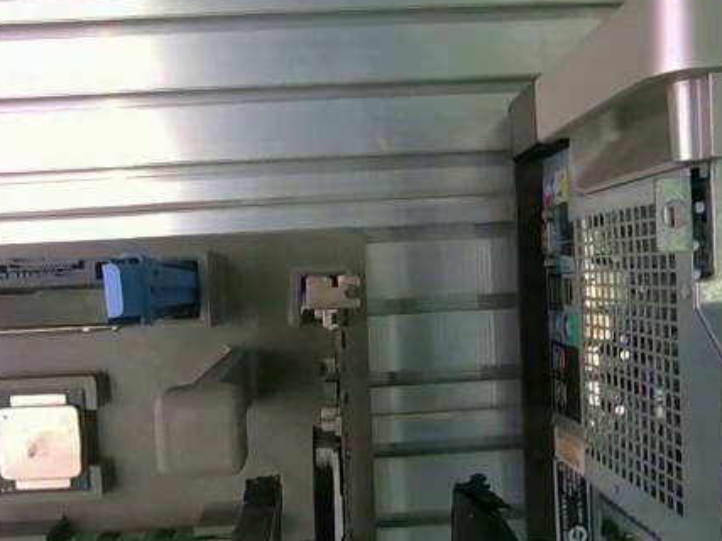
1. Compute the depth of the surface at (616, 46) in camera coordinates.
0.236m.
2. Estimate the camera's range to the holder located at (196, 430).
0.216m.
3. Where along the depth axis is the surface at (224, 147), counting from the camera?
0.363m.
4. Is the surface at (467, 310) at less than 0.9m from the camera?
Yes.
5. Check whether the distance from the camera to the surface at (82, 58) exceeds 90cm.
No.
